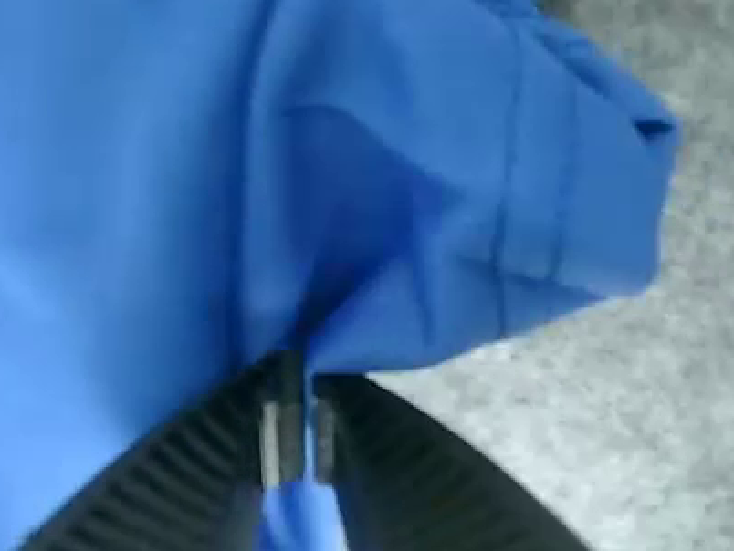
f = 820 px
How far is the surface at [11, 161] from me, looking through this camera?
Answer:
About 13.5 centimetres.
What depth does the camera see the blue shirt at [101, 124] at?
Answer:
About 13.1 centimetres.
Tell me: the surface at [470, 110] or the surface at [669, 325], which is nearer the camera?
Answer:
The surface at [470, 110].
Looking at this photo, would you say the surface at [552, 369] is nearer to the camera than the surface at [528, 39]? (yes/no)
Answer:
No.
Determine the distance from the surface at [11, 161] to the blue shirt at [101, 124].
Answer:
About 1.7 centimetres.
